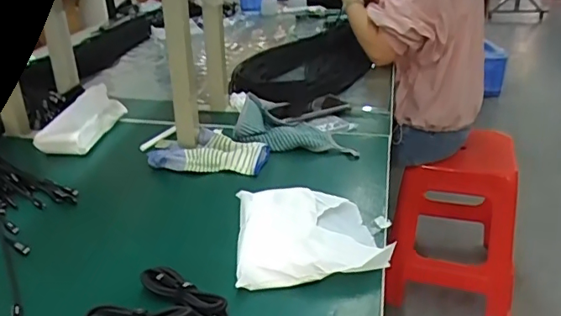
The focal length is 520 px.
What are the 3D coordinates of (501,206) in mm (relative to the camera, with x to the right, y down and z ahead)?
(635, 139, 1484)

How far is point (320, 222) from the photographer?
66.2 cm

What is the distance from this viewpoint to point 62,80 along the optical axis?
1.051m

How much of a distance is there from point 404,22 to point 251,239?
643mm

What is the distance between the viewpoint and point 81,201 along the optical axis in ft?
2.430

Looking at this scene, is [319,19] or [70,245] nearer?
[70,245]

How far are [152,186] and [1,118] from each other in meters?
0.329

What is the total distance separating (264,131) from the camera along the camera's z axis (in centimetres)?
87.2

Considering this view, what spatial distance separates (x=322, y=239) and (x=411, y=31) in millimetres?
590

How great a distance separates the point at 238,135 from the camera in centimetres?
87.1

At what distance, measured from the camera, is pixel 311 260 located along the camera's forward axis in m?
0.556

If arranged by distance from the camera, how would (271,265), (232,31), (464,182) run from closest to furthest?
(271,265) → (464,182) → (232,31)

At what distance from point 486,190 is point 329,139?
0.752 metres

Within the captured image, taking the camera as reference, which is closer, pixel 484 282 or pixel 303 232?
pixel 303 232

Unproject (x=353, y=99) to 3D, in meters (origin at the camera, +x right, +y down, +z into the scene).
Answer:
(0.143, -0.115, 1.020)

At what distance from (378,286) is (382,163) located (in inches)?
11.17

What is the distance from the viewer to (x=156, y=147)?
0.871m

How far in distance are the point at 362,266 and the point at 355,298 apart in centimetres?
3.9

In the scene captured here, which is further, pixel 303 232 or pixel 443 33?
pixel 443 33

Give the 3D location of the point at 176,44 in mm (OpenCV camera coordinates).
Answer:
(-157, -173, 785)

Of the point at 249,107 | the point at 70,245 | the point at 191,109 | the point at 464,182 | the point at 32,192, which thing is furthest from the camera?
the point at 464,182

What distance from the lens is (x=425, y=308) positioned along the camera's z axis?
58.97 inches

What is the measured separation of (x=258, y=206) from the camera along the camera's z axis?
654 mm
